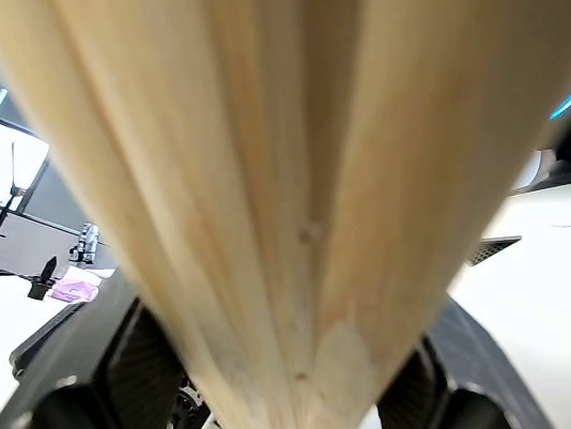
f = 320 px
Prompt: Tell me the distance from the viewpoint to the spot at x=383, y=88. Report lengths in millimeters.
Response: I'd estimate 34mm.

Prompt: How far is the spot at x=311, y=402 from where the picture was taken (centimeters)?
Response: Approximately 6.4cm.

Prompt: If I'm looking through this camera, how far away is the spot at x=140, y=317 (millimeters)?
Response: Estimated at 58mm.

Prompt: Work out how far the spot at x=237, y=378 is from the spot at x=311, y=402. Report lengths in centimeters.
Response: Somewhere around 1.6cm.

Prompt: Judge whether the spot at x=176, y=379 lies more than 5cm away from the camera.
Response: yes

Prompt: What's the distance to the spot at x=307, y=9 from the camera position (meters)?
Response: Roughly 0.031m.

